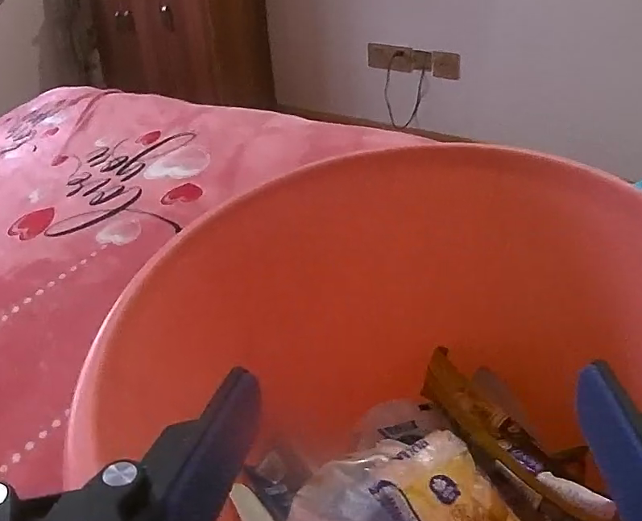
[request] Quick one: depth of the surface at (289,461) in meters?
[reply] 0.218
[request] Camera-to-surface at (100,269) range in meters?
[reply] 0.558
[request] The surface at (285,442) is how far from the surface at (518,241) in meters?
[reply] 0.145
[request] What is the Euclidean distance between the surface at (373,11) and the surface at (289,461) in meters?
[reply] 1.618
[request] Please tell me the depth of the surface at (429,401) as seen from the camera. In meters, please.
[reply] 0.245
